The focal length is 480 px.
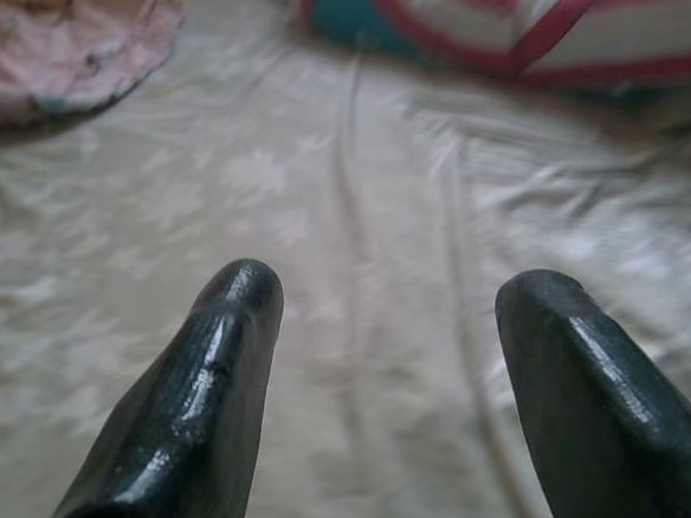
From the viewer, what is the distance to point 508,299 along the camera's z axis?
100 mm

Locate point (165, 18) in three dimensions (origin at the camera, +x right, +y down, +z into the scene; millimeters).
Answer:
(-303, -404, 806)

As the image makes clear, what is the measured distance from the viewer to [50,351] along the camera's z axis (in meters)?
0.35

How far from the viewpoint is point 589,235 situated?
518 millimetres

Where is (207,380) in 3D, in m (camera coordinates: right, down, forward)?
(-0.018, 0.016, 0.062)

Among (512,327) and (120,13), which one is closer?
(512,327)

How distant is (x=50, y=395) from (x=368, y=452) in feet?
0.71

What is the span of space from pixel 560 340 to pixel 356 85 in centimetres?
73.2

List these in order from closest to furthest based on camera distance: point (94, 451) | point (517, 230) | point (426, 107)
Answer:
point (94, 451) → point (517, 230) → point (426, 107)

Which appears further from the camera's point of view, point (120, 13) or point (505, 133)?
point (120, 13)

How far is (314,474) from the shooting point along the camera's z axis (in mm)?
293

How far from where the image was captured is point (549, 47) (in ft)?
2.38

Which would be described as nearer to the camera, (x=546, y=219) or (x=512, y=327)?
(x=512, y=327)

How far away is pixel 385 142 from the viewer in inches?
24.58

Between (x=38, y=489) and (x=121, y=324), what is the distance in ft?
0.41

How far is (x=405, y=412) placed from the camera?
0.33 m

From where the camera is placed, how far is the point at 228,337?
0.07 m

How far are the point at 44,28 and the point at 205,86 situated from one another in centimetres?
28.6

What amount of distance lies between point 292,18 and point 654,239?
754mm

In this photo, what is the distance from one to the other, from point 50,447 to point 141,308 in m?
0.12

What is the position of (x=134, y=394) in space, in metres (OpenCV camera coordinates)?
(-0.028, 0.018, 0.063)

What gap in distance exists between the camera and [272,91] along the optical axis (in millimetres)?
712

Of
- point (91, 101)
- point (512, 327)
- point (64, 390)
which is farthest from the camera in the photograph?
point (91, 101)
